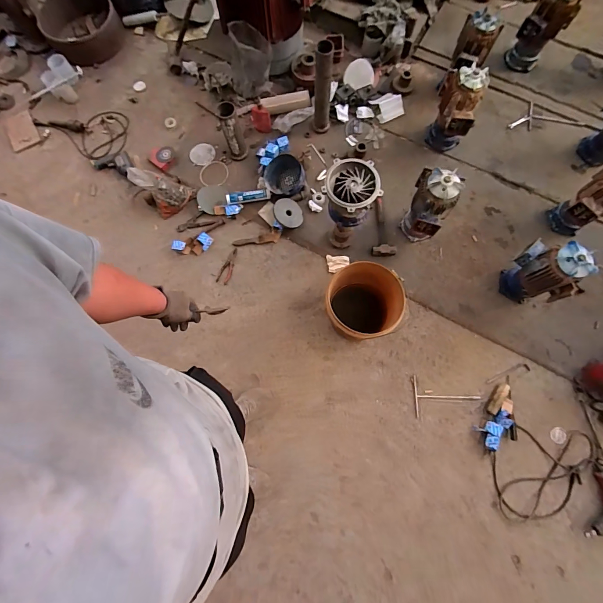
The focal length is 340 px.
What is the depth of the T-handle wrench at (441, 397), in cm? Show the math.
Edge pixels: (414, 415), (481, 396)
Real span across the view ≈ 31.5 cm
Span in pixels = √((481 − 414)² + (415 − 396)²) = 70 px
Distance from the camera = focal length × real span ÷ span in pixels = 340 × 31.5 ÷ 70 = 153.0 cm
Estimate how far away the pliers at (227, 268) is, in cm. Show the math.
Edge pixels: (235, 247), (218, 283)
Real span across the view ≈ 19.4 cm
Span in pixels = √((235 − 218)² + (283 − 247)²) = 40 px
Distance from the camera = focal length × real span ÷ span in pixels = 340 × 19.4 ÷ 40 = 164.9 cm
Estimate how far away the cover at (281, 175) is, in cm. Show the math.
Edge pixels: (284, 153), (284, 197)
Real span across the view ≈ 21.8 cm
Span in pixels = 197 − 153 = 44 px
Distance from the camera = focal length × real span ÷ span in pixels = 340 × 21.8 ÷ 44 = 168.5 cm
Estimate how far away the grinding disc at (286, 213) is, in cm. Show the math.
Edge pixels: (288, 198), (288, 228)
Real span across the view ≈ 15.2 cm
Span in pixels = 228 − 198 = 30 px
Distance from the camera = focal length × real span ÷ span in pixels = 340 × 15.2 ÷ 30 = 172.3 cm
